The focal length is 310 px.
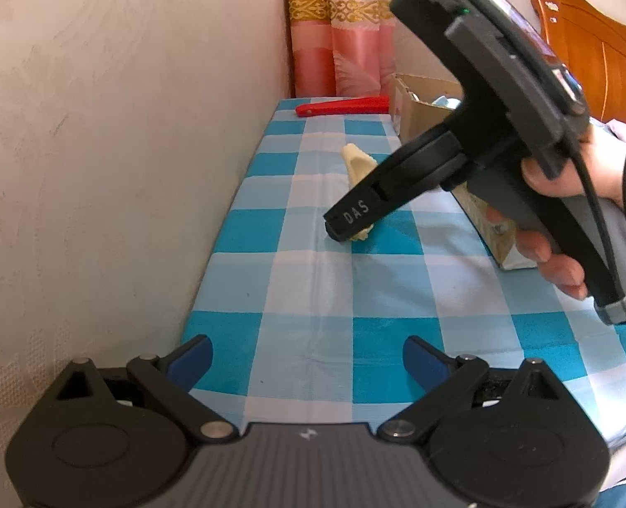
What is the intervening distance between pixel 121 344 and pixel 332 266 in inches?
5.74

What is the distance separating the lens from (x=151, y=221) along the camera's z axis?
15.0 cm

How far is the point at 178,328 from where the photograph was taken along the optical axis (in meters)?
0.18

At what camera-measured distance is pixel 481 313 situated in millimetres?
181

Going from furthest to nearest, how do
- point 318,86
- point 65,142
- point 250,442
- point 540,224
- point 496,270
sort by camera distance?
point 318,86
point 496,270
point 540,224
point 65,142
point 250,442

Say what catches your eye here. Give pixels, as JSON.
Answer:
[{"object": "cloth", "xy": [358, 169]}]

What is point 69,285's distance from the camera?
3.51 inches

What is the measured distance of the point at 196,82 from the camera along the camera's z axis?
0.19m

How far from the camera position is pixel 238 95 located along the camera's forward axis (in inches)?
11.35

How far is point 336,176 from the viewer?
0.31 m

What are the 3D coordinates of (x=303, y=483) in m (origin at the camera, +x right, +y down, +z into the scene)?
(-0.001, 0.039, 0.042)

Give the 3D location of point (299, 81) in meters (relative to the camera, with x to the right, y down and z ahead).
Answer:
(-0.028, -0.387, 0.614)

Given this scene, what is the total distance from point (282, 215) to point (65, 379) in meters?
0.22

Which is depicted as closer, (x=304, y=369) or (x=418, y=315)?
(x=304, y=369)

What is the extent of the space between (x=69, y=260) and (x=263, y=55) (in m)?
0.41

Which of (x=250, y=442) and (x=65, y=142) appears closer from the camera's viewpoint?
(x=250, y=442)

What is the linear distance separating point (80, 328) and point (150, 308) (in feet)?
0.18

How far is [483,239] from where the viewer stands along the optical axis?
0.23 metres
